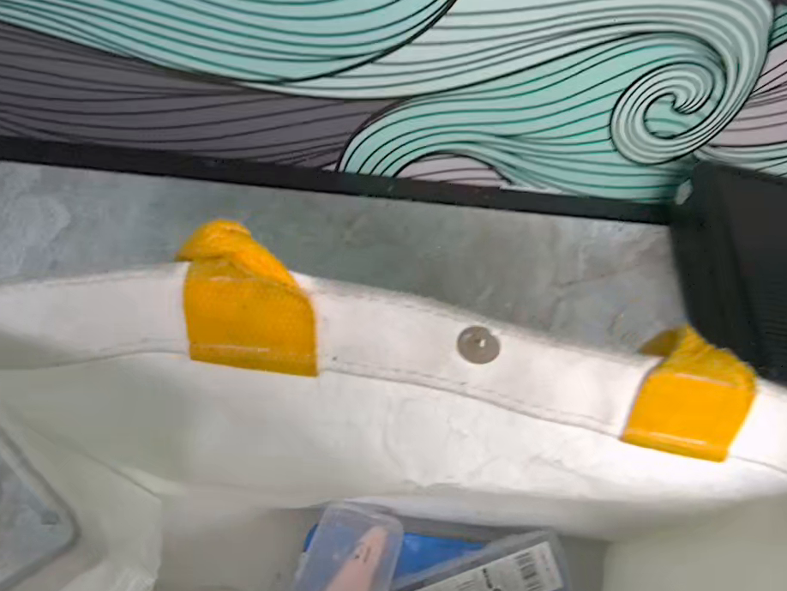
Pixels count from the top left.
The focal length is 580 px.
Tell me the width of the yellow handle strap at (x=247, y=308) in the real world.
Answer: approximately 3.4 centimetres
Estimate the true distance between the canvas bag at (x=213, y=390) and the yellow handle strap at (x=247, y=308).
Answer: approximately 3.3 centimetres
